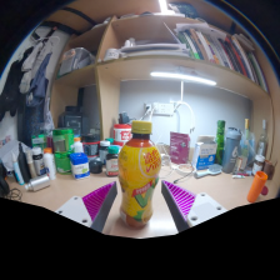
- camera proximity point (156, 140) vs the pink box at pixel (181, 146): pink box at pixel (181, 146)
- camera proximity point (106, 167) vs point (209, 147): point (106, 167)
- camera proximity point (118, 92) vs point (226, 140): point (226, 140)
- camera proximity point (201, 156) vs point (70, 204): point (70, 204)
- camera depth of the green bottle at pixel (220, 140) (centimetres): 45.0
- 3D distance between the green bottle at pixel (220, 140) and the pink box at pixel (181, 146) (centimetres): 21.9
